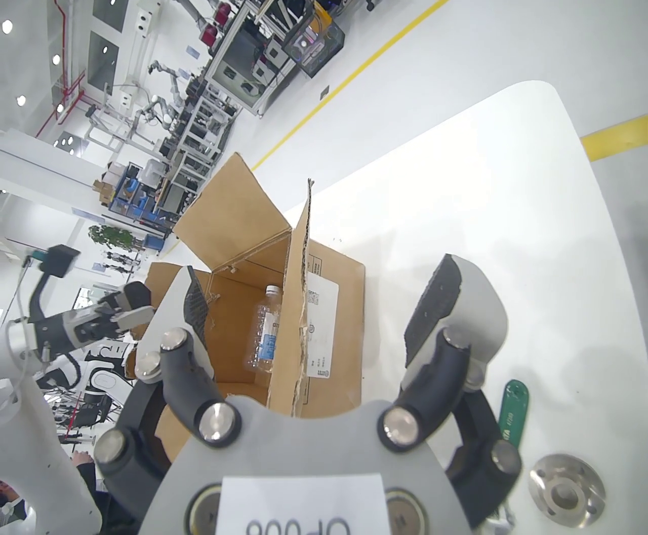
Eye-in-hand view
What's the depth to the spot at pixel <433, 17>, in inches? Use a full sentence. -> Relative to the camera, the spot at pixel <433, 17> sits at a depth of 54.3 in.
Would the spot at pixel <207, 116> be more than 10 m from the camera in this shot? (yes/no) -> no
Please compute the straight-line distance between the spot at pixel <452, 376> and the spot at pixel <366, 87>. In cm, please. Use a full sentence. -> The distance from the spot at pixel <452, 376> to the spot at pixel <366, 87> is 210.3 cm.
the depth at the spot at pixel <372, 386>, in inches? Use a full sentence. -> In this image, the depth of the spot at pixel <372, 386> is roughly 13.5 in.
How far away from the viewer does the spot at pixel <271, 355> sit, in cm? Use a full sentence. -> The camera is separated from the spot at pixel <271, 355> by 47.6 cm.
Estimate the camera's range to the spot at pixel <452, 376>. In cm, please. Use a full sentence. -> Looking through the camera, the spot at pixel <452, 376> is about 6.7 cm away.
